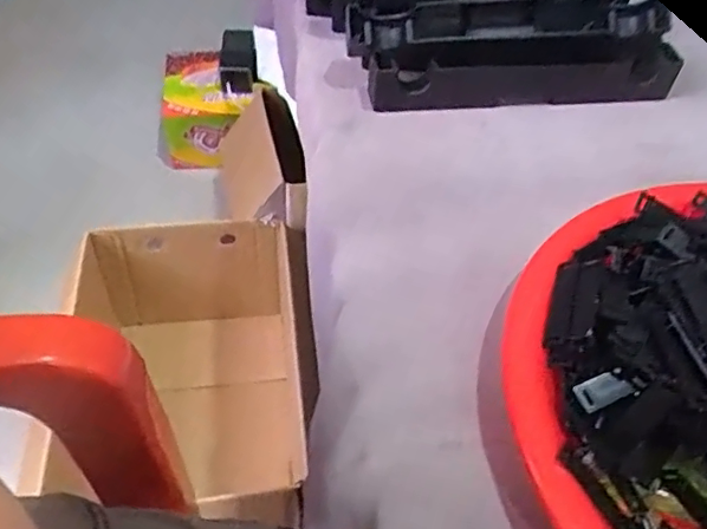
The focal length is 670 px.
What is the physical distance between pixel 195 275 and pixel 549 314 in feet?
2.28

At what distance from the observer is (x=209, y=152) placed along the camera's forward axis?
3.838 feet

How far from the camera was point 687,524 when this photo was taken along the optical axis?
9.32 inches

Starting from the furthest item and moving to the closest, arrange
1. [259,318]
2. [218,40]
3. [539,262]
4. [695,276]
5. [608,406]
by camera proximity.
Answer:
[218,40], [259,318], [539,262], [695,276], [608,406]

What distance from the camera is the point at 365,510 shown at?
254mm

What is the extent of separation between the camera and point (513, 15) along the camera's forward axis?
0.43 meters

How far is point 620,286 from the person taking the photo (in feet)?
0.92

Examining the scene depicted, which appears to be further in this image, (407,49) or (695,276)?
(407,49)

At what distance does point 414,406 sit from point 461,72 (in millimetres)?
226

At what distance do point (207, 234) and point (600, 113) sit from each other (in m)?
0.54

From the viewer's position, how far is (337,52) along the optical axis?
18.20 inches

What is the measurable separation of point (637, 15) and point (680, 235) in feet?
0.72

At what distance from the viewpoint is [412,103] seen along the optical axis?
43.1 cm

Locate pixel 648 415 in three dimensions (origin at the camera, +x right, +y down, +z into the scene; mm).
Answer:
(103, 53, 233)

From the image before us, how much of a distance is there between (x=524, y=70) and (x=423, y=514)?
29.0cm

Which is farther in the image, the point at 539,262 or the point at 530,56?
the point at 530,56

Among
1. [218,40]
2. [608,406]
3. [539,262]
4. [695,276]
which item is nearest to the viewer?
[608,406]

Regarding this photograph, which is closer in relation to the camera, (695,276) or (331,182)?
(695,276)

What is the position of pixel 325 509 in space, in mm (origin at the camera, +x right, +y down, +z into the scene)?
(-11, 98, 266)

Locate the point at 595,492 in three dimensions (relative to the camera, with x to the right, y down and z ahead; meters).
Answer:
(0.083, 0.079, 0.229)

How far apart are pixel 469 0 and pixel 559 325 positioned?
0.24 meters

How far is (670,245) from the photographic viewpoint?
0.936ft

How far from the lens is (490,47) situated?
1.338 ft
